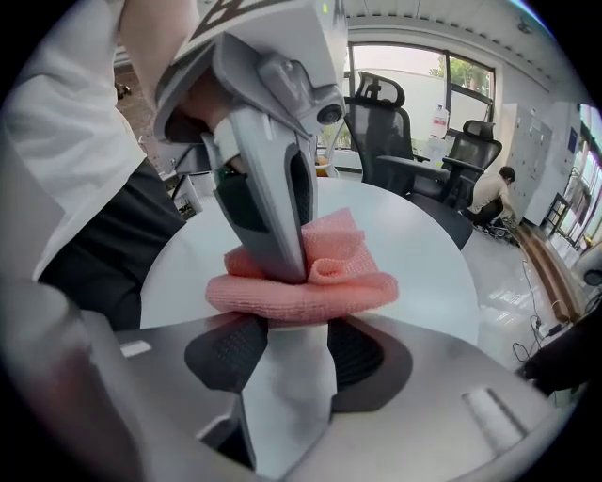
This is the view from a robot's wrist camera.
Of the pink cloth located at [316, 283] and the surface at [245, 145], the camera is farther from the pink cloth located at [316, 283].
The range from the camera to the surface at [225, 191] is 7 cm.
The surface at [401, 138] sits 63 cm from the camera.
In the depth comparison of the surface at [326, 133] and the surface at [265, 275], the closer one is the surface at [265, 275].
